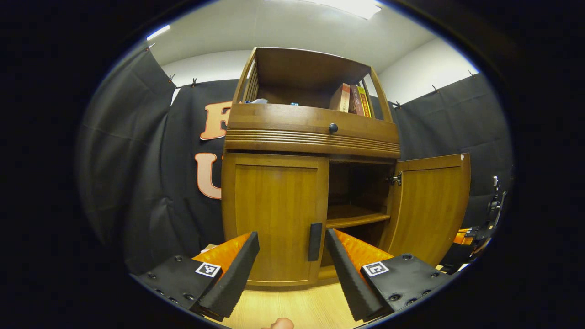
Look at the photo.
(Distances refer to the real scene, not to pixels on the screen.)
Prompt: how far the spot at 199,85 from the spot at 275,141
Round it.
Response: ~105 centimeters.

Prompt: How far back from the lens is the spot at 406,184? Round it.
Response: ~37 centimeters.

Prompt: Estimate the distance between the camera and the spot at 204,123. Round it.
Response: ~79 centimeters.

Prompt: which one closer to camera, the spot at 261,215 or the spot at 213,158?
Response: The spot at 261,215.

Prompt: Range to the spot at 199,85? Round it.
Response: ~82 centimeters.

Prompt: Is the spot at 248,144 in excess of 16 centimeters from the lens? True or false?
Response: True.

